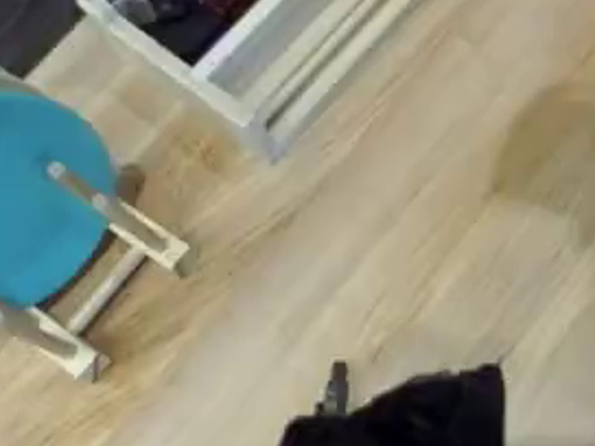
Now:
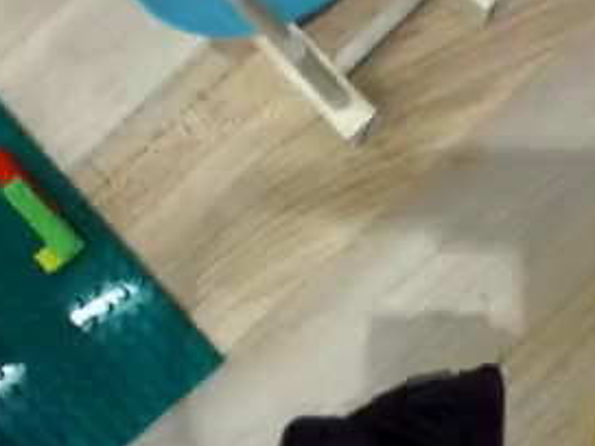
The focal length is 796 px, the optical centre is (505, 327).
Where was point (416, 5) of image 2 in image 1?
[127, 277]
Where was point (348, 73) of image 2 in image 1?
[81, 332]
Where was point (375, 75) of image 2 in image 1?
[105, 330]
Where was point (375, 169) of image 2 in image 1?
[110, 397]
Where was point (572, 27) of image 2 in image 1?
[242, 268]
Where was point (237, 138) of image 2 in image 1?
[4, 397]
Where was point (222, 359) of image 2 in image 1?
out of view
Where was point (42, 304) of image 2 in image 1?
out of view
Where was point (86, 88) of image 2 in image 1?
out of view
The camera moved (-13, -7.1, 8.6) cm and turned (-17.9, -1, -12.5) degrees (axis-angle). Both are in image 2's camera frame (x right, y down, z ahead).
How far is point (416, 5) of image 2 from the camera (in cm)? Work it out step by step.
Match in image 1: (127, 277)
Lens distortion: small
With the camera's turn undone = (127, 277) rotated by (17.9, 1, 12.5) degrees = (161, -72)
Shift in x = 161 − 416 = -255 px
Pixels from centre = 161 − 505 = -344 px
Depth = (focal length × move right − pixels from centre × move ahead) / shift = (796 × (-13) − (-344) × 8.6) / (-255) = (-10348 − (-2958.4)) / (-255) = -7389.6 / (-255) = 29.0 cm
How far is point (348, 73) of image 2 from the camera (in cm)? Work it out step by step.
Match in image 1: (81, 332)
Lens distortion: small
With the camera's turn undone = (81, 332) rotated by (17.9, 1, 12.5) degrees = (108, -20)
Shift in x = 108 − 348 = -240 px
Pixels from centre = 108 − 505 = -397 px
Depth = (focal length × move right − pixels from centre × move ahead) / shift = (796 × (-13) − (-397) × 8.6) / (-240) = (-10348 − (-3414.2)) / (-240) = -6933.8 / (-240) = 28.9 cm
